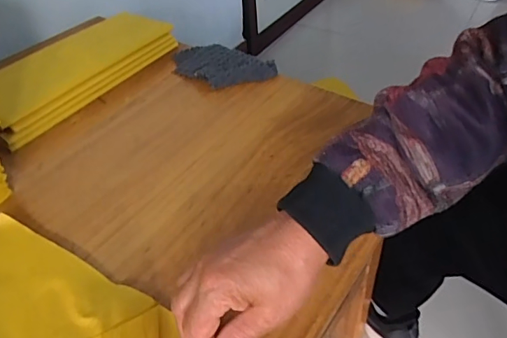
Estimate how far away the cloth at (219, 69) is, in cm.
70.8
